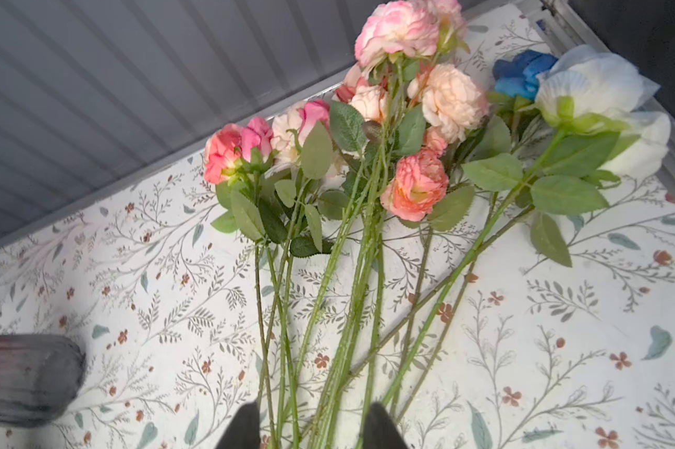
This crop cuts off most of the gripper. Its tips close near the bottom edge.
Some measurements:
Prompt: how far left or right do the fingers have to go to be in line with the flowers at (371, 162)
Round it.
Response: 6 centimetres right

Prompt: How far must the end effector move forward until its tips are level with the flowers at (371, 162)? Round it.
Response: 29 centimetres

